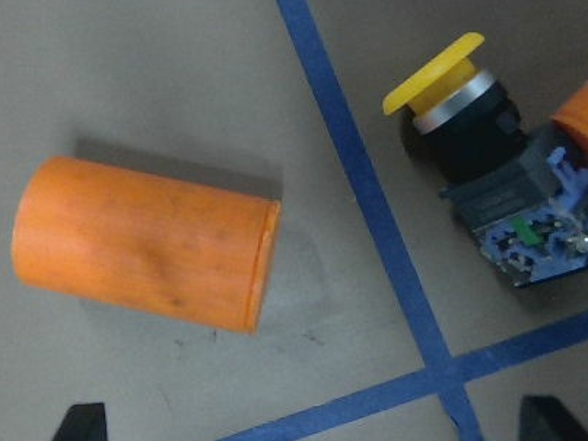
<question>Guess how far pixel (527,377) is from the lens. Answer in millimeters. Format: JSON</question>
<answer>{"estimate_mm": 256}</answer>
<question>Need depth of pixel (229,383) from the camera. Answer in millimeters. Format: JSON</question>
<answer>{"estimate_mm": 260}</answer>
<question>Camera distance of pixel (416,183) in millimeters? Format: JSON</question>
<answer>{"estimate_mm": 248}</answer>
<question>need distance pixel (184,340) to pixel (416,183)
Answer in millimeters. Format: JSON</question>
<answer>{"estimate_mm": 105}</answer>
